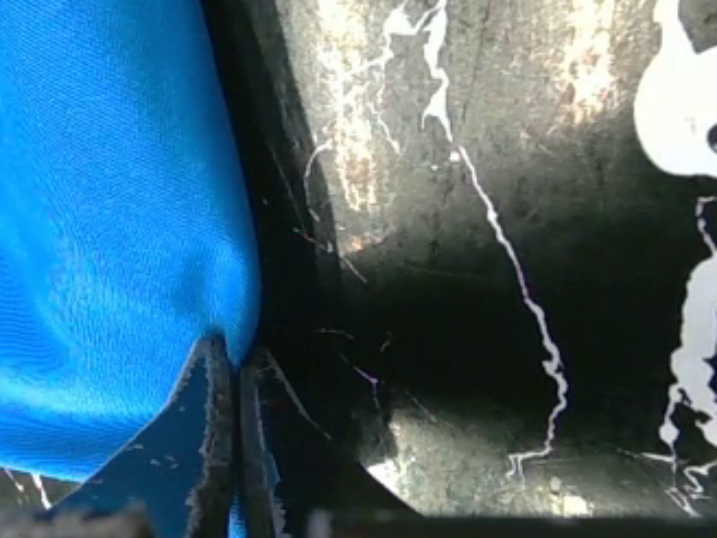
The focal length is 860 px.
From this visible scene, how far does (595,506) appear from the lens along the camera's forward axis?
0.396 ft

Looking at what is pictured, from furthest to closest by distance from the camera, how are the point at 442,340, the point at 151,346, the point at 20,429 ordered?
the point at 20,429, the point at 151,346, the point at 442,340

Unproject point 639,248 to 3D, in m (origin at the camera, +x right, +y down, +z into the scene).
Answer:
(0.032, -0.002, 0.102)

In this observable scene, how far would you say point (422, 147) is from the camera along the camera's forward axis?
4.46 inches

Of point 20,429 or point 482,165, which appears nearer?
point 482,165

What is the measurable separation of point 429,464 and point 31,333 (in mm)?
88

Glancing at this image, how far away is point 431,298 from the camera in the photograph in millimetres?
123

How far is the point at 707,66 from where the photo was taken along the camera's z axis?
90 mm

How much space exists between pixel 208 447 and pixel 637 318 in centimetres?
5.3

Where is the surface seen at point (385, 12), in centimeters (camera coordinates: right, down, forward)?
(0.3, -3.2, 10.8)

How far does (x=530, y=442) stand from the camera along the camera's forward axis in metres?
0.123

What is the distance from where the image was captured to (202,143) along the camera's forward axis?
0.413ft

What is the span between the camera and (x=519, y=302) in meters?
0.115

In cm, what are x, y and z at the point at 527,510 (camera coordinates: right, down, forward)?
(2.4, 3.5, 12.8)

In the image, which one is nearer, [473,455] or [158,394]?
[473,455]

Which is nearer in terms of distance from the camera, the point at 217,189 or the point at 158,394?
the point at 217,189

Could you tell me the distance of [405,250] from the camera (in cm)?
12.2

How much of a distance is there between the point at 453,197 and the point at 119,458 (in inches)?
2.10

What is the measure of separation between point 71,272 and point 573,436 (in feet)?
0.299

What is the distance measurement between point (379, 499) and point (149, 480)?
0.92 inches

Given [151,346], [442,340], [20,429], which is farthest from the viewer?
[20,429]

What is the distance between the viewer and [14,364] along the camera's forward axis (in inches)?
7.06

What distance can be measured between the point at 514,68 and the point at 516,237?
0.070ft
